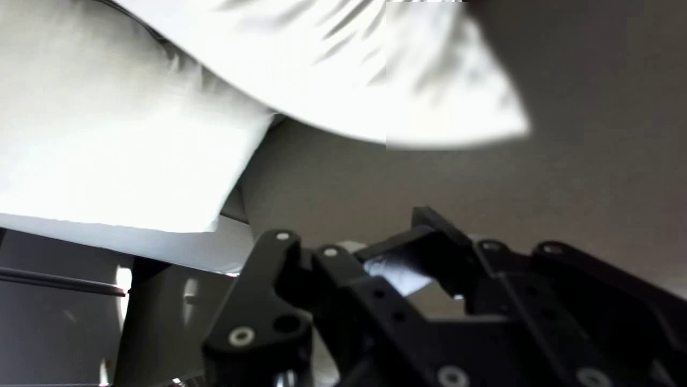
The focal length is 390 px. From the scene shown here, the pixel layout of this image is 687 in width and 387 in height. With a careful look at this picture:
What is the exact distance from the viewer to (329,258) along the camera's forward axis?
0.118 metres

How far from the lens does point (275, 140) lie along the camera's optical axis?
0.574 metres

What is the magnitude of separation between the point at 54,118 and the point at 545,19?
1.417 ft

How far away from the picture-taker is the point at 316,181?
51.2cm

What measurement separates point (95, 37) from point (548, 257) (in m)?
0.377

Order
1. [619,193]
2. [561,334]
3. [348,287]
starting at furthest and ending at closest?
1. [619,193]
2. [348,287]
3. [561,334]

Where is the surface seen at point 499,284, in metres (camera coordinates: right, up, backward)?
(0.039, -0.023, -0.100)

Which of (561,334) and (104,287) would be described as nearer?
(561,334)

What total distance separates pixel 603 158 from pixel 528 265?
0.814 feet

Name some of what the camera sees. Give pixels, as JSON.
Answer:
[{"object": "tilted pillow", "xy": [343, 75]}]

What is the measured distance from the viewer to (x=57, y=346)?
91.5 cm

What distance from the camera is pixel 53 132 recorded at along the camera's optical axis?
337mm

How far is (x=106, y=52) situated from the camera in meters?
0.338

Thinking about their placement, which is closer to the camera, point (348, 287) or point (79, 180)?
point (348, 287)

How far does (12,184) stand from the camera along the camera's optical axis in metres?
0.347

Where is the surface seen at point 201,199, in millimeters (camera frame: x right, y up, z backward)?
(-177, -7, -480)

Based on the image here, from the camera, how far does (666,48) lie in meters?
0.293

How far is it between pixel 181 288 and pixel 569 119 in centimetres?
92.9
